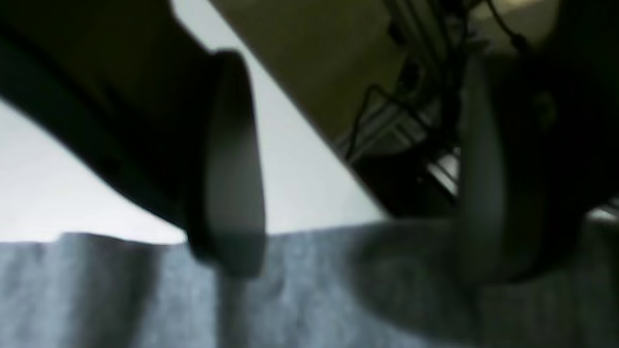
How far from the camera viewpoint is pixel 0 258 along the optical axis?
185mm

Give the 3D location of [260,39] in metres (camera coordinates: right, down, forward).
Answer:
(-0.093, -0.260, 1.075)

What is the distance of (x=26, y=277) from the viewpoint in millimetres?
176

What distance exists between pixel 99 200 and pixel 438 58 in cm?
71.3

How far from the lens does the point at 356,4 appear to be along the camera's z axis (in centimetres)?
101.0

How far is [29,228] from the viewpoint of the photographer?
0.19 meters

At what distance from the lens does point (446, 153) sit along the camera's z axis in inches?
31.69

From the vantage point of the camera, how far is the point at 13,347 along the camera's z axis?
16.7 cm

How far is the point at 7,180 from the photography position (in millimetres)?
202

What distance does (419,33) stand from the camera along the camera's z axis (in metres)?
0.78

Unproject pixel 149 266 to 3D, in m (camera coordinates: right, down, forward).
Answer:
(-0.044, 0.026, 0.156)

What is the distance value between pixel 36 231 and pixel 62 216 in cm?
1.0

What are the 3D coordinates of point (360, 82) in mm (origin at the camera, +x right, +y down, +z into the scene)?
(86, -158, 934)

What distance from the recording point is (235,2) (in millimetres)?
1149
